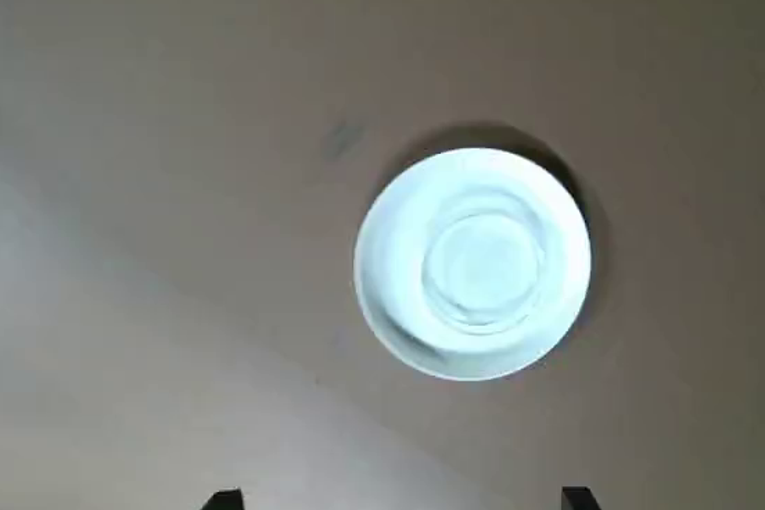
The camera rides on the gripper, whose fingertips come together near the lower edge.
**Question:** How would the gripper need to translate, in its own coordinates, for its tips to touch the white plate seen at x=473, y=255? Roughly is fine.
**Answer:** 1 inch right, 2 inches up, 11 inches forward

